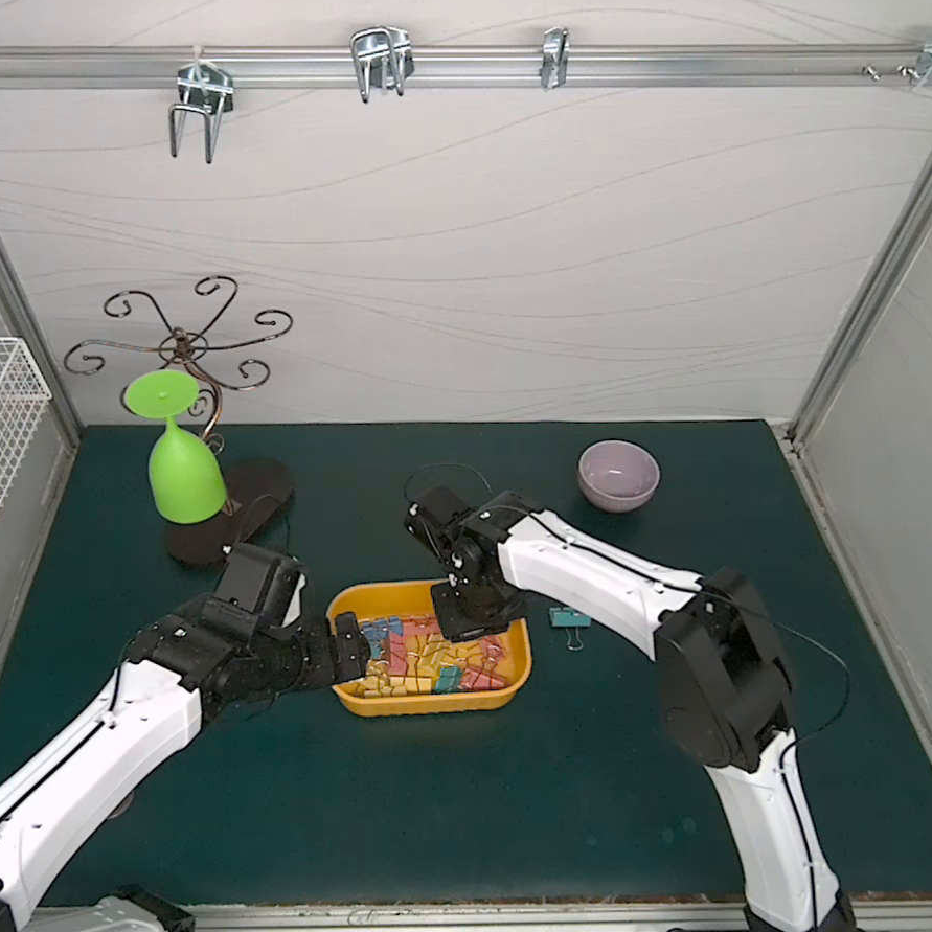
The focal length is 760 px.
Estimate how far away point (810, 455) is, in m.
1.292
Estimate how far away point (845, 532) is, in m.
1.170
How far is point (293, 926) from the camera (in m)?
0.804
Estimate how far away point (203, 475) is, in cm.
87.5
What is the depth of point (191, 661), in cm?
57.0
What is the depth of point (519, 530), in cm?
69.6
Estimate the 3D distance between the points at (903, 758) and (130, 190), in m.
1.167
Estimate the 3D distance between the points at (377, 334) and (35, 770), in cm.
79.4
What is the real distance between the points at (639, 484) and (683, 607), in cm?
57.4
